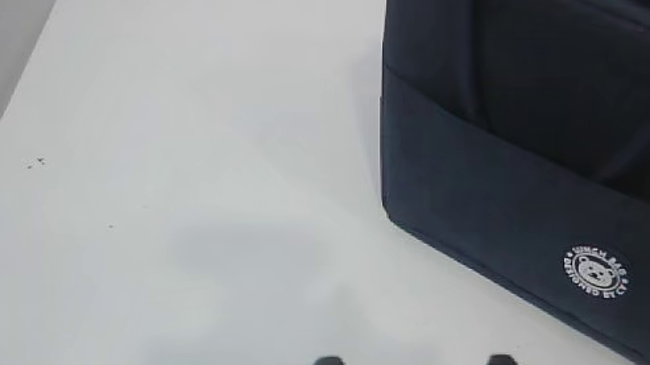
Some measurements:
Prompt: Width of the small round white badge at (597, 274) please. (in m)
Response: 0.03

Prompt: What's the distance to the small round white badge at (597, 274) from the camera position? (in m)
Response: 0.33

